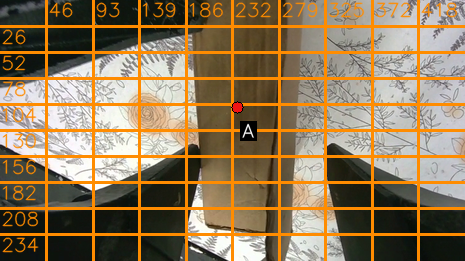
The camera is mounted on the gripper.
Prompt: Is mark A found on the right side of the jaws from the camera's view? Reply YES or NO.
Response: NO

